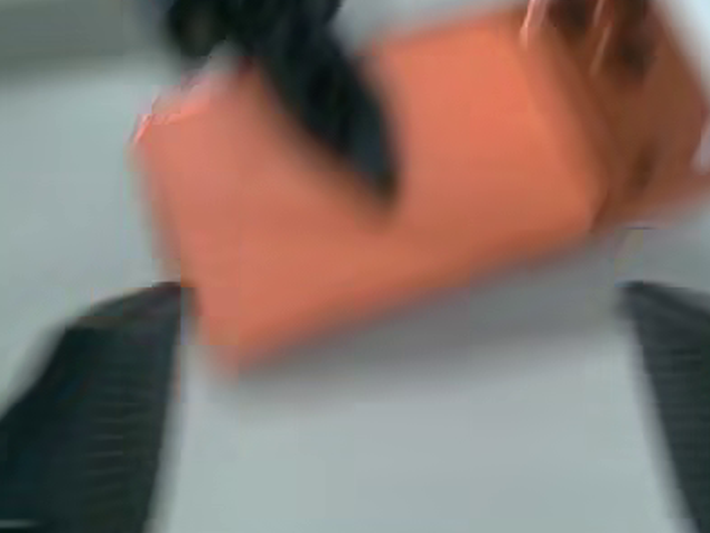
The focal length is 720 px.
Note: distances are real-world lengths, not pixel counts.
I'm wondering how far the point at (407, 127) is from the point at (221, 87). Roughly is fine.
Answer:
2 inches
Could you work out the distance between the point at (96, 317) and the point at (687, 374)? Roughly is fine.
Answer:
3 inches
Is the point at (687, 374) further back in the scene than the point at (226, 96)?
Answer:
no
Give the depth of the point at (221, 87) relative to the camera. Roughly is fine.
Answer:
8 inches
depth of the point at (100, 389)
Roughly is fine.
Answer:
3 inches
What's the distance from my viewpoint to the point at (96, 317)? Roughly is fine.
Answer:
3 inches
